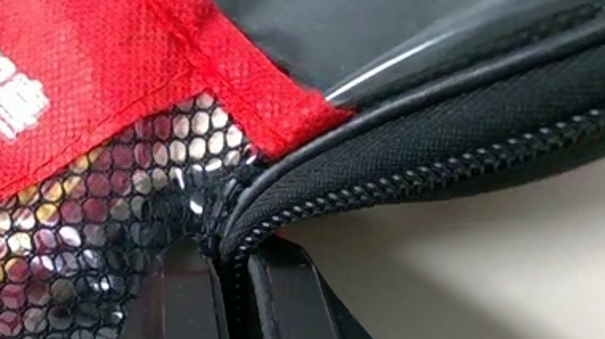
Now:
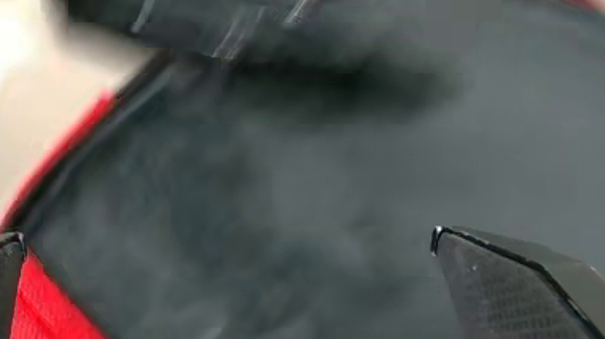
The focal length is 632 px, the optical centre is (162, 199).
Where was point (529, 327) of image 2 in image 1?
on the gripper
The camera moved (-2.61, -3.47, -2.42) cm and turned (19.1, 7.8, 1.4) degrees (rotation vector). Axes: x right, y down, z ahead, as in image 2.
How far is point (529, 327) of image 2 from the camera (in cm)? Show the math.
Same point in image 1: it moves with the camera, so can't triangulate
Depth ≈ 7.9 cm
